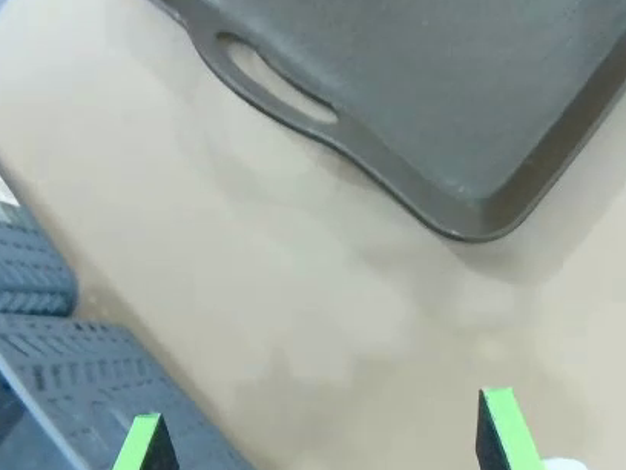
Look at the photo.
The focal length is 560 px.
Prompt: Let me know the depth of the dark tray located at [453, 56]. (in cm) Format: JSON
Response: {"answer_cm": 28.1}

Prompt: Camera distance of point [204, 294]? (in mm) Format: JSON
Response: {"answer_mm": 304}

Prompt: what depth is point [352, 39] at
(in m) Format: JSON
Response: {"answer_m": 0.294}

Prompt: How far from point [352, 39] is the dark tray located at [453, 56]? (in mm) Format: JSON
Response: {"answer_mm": 56}

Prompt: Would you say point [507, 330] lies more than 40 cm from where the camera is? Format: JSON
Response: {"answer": false}

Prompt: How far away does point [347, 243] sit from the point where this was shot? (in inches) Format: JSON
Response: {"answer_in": 11.4}

